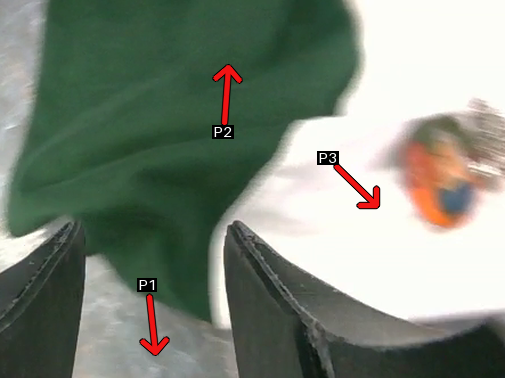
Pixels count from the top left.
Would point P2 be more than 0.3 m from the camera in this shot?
no
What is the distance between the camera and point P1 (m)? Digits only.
0.201
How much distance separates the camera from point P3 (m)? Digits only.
0.207
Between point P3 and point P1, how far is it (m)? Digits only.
0.107
